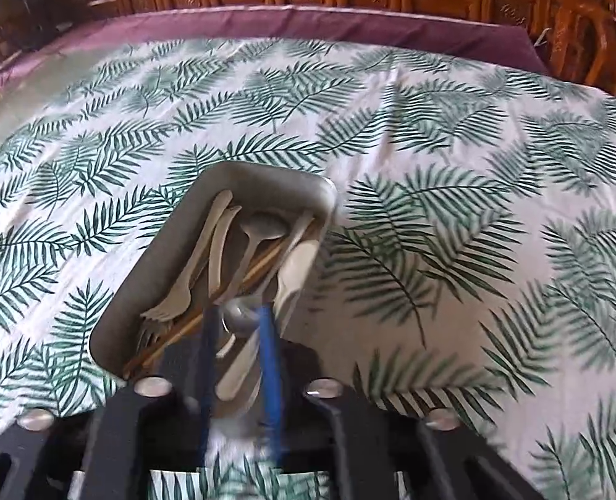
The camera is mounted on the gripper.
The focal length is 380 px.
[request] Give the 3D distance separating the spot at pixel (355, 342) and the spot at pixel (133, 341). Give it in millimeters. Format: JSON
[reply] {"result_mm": 166}
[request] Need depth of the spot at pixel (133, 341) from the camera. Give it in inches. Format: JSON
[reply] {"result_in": 10.3}
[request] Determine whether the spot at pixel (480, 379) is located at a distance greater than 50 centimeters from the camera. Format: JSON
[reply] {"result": false}
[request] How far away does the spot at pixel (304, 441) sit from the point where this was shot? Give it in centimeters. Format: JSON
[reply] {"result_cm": 7.1}
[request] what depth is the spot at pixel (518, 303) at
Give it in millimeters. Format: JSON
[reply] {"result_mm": 287}
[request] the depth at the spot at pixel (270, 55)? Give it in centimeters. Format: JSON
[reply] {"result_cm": 57.9}
